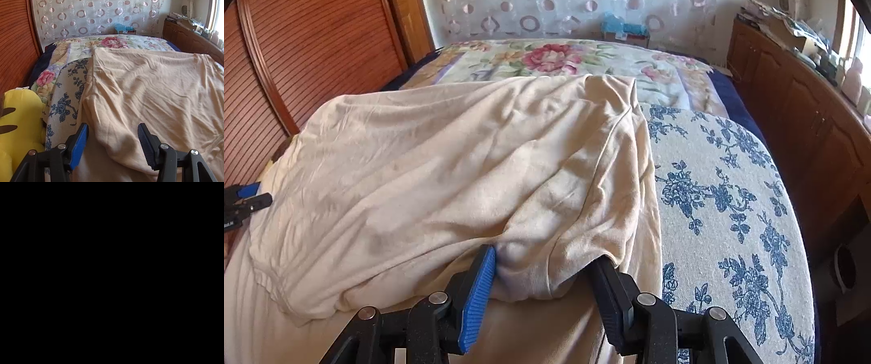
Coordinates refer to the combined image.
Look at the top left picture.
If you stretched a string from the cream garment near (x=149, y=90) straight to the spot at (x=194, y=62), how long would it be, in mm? They're about 223 millimetres apart.
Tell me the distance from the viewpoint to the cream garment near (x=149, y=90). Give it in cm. Its depth is about 17.3 centimetres.
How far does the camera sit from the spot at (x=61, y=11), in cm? Somewhere near 125.1 centimetres.
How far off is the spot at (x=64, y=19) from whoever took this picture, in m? It's roughly 1.362 metres from the lens.
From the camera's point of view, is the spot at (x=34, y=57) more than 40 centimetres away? yep
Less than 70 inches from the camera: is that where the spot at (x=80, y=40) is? yep
